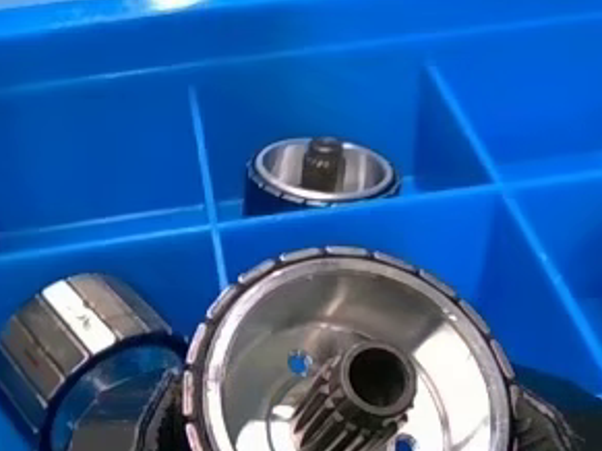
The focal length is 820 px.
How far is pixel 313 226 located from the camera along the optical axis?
0.145m

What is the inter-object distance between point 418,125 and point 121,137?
0.065 meters

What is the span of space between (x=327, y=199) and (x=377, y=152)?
19mm

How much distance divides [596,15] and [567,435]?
128 millimetres

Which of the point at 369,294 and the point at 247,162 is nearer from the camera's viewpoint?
the point at 369,294

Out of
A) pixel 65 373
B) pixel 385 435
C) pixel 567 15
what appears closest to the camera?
pixel 385 435

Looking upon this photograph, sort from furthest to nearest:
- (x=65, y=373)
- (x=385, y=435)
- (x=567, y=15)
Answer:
(x=567, y=15), (x=65, y=373), (x=385, y=435)

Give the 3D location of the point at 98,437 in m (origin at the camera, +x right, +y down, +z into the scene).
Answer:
(-0.019, 0.020, 0.075)

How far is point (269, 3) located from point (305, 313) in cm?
8.7

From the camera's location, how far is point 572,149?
0.199m

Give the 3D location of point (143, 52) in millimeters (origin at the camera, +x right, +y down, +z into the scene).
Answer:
(-31, -34, 163)

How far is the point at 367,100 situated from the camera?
18.0 centimetres

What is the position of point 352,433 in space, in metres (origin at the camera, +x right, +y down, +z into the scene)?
(0.005, 0.022, 0.083)

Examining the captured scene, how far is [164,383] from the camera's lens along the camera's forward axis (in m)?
0.090

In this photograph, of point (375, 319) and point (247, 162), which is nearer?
point (375, 319)

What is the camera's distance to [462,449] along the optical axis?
86 millimetres

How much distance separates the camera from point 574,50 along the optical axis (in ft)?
0.611

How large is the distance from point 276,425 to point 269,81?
0.099 metres

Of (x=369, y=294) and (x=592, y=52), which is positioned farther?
(x=592, y=52)

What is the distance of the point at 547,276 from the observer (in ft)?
0.462

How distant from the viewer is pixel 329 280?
0.098m

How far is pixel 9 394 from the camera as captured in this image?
129 millimetres

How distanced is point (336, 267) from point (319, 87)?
85 millimetres
